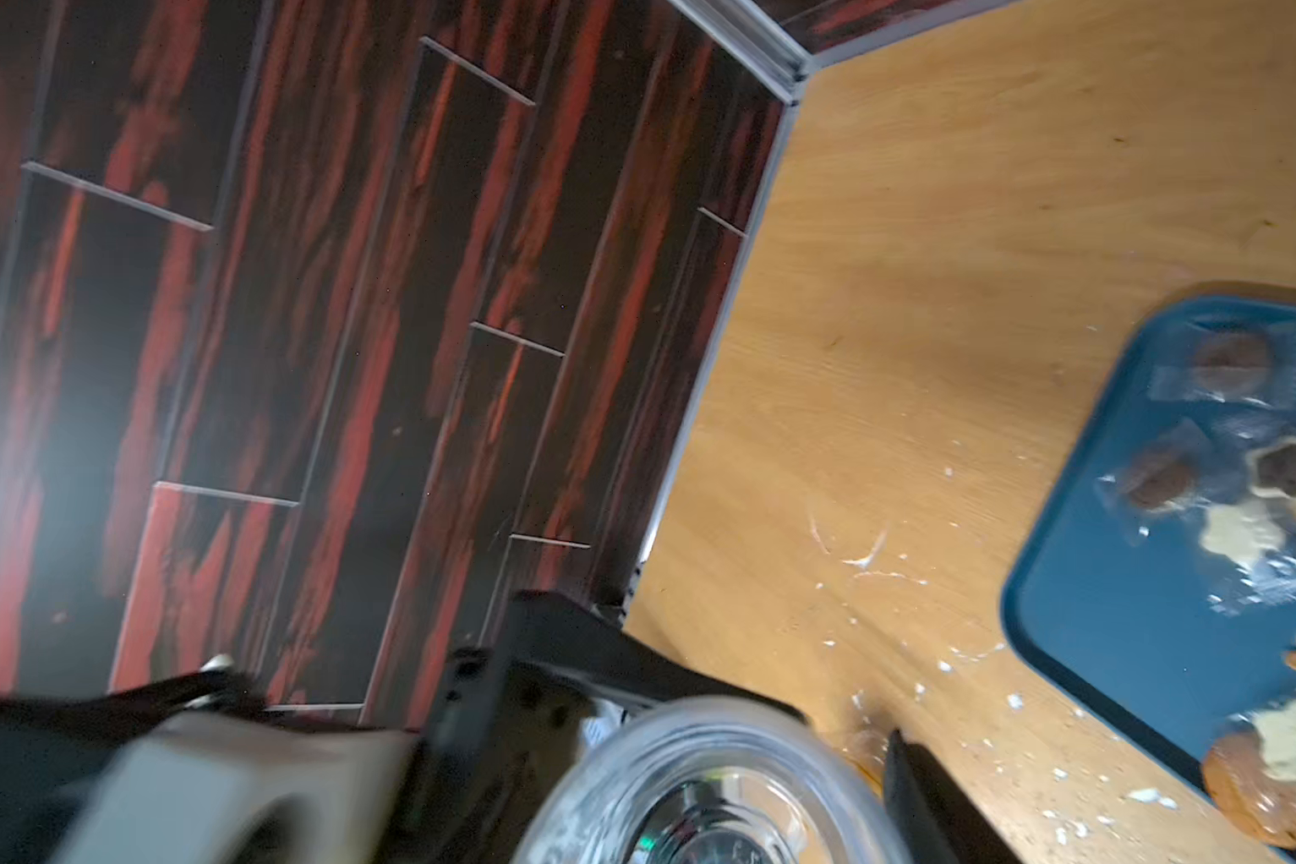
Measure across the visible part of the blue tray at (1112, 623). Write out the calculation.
Actual size ≈ 19.0 cm
Edges: (1255, 301), (1255, 705)
Apparent size = 705 − 301 = 404 px
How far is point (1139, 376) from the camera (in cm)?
33.5
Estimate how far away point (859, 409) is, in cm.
50.6
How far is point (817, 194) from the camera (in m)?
0.614
